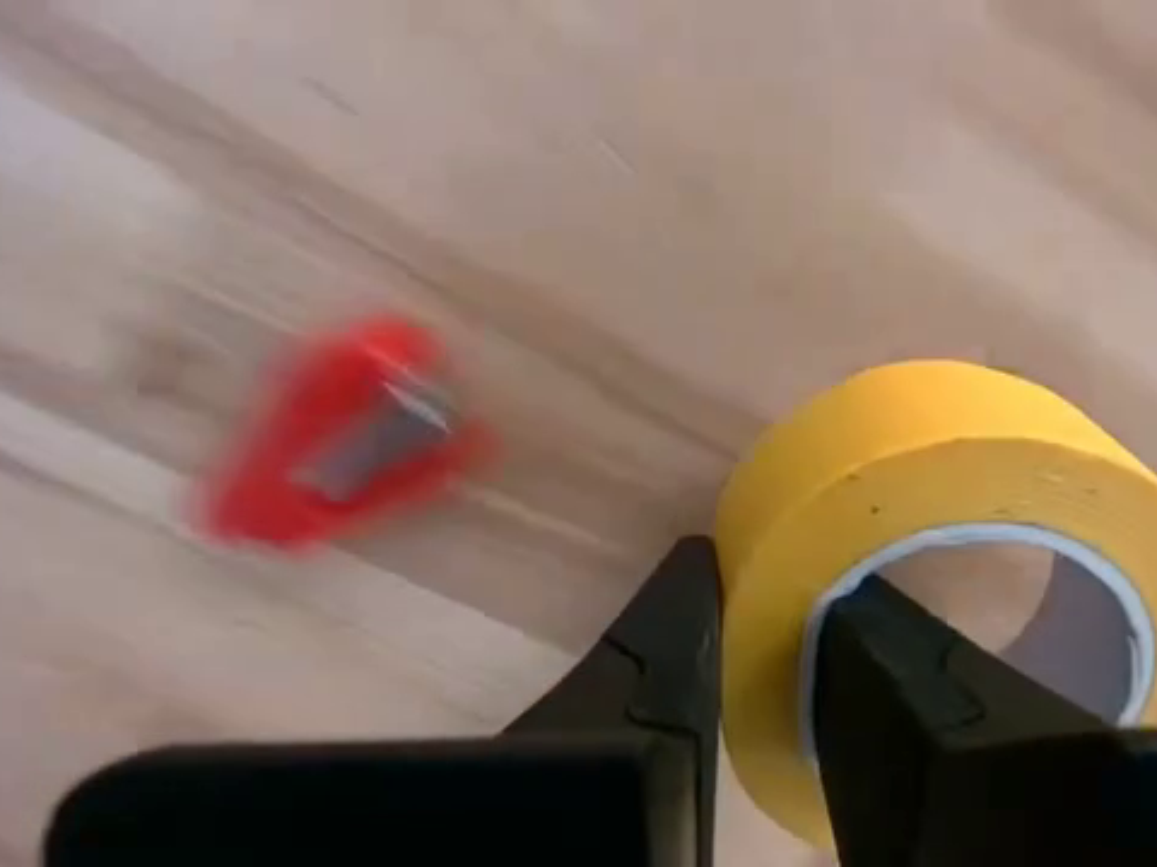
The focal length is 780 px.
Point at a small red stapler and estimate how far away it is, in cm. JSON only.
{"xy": [341, 458], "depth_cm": 12.5}
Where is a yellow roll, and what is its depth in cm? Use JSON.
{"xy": [965, 458], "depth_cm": 8.0}
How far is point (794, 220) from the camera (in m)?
0.119
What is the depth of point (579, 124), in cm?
11.4
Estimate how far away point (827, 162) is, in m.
0.117
